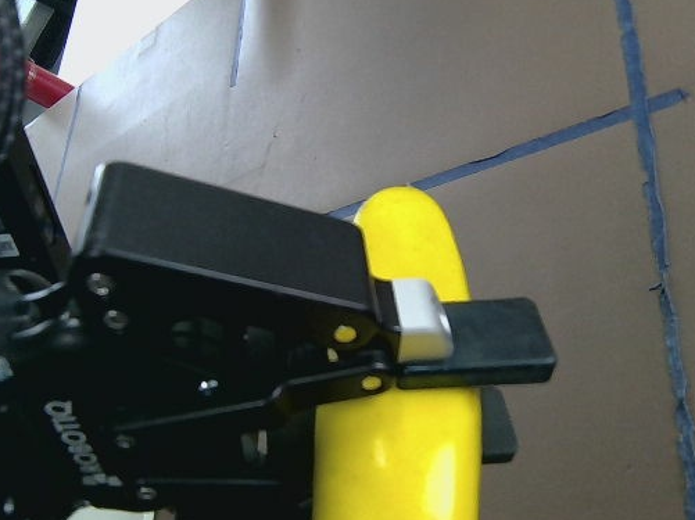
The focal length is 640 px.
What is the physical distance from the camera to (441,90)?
1.622 feet

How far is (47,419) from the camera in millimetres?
132

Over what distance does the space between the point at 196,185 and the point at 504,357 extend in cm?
7.0

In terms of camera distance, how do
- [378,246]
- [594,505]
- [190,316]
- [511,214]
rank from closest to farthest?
[190,316] → [378,246] → [594,505] → [511,214]

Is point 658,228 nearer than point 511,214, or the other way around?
point 658,228

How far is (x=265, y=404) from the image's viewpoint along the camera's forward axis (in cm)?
13.0

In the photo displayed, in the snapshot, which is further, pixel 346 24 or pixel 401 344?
pixel 346 24

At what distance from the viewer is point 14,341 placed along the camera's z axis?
0.123 m

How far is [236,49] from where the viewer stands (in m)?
0.725

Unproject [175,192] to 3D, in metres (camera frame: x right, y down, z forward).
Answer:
(-0.032, -0.013, 0.119)

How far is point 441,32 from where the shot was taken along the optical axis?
0.515 meters

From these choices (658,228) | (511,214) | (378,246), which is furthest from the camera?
(511,214)

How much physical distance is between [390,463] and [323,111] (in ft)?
1.608

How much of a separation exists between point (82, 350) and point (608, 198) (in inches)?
13.01

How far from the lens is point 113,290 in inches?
4.32

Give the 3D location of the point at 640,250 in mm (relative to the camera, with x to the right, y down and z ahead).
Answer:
(160, -5, 355)

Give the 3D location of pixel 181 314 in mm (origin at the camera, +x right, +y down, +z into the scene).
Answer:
(-30, 10, 115)

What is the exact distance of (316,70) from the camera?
609 millimetres

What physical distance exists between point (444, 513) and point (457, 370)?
2.7 centimetres

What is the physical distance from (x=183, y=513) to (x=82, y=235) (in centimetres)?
8.4

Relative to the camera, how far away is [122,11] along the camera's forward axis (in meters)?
1.227

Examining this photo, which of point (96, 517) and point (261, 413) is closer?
point (261, 413)

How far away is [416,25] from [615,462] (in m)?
0.373
